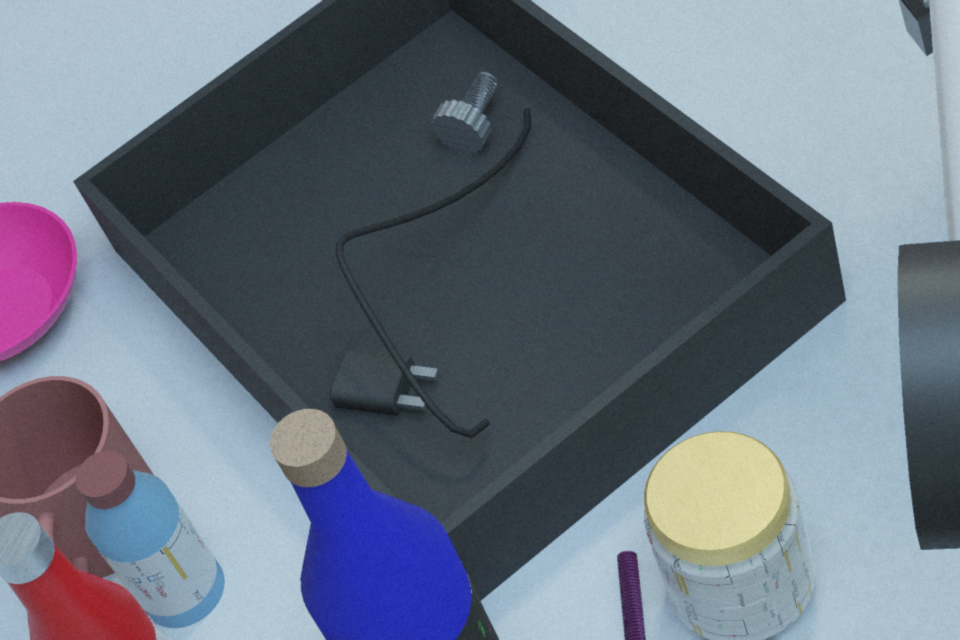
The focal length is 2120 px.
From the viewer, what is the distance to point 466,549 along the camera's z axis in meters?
1.171

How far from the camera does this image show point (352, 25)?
1.451m

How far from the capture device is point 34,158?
1.520 metres

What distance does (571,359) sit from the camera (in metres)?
1.292

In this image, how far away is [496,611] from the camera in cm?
120.2

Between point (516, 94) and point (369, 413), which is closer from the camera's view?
point (369, 413)

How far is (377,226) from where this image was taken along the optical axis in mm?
1296

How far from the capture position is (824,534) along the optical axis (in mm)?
1180

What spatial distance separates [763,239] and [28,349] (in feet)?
1.614

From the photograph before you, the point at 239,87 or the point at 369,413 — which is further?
the point at 239,87

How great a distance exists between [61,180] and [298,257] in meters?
0.212

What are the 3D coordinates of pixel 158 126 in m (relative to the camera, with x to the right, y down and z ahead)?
(-0.212, -0.127, 1.398)

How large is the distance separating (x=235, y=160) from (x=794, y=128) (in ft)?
1.250

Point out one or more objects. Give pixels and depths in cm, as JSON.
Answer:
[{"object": "jar", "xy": [729, 537], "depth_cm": 108.0}, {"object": "charger", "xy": [376, 383], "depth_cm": 129.4}]

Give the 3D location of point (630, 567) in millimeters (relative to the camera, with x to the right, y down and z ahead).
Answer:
(84, 138, 1181)

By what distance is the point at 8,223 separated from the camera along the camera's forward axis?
57.11 inches

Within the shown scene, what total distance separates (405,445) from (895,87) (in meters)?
0.393

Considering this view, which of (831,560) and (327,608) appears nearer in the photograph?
(327,608)
